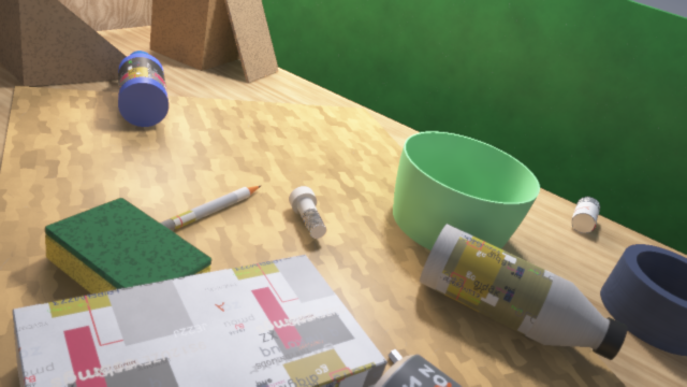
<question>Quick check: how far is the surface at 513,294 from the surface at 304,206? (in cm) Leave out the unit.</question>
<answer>19.6</answer>
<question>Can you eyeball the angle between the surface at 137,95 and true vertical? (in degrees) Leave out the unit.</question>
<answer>0</answer>
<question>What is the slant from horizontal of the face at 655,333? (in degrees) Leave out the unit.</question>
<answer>90</answer>
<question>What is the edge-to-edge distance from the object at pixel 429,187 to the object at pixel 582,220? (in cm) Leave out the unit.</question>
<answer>10.2</answer>
